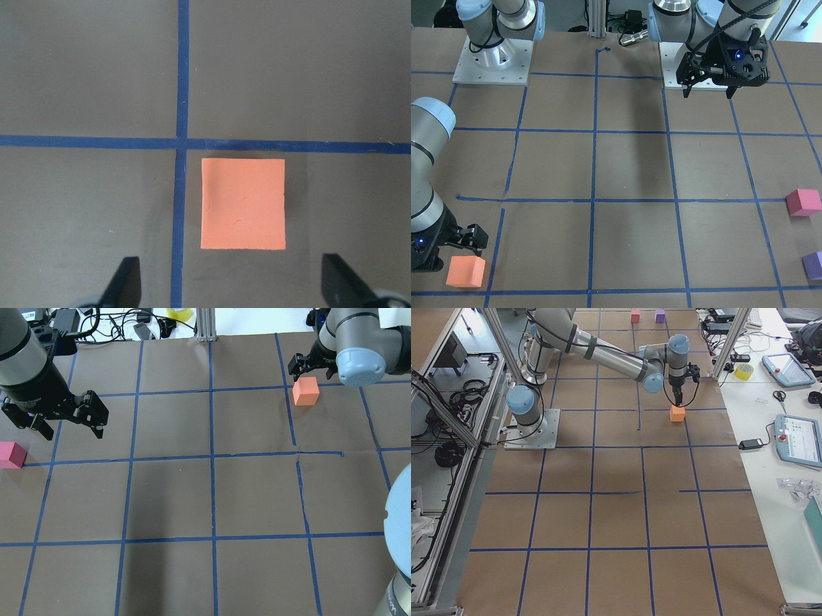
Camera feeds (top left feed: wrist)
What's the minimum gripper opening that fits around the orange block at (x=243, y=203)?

5.7 centimeters

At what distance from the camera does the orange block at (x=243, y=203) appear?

20.5 centimeters

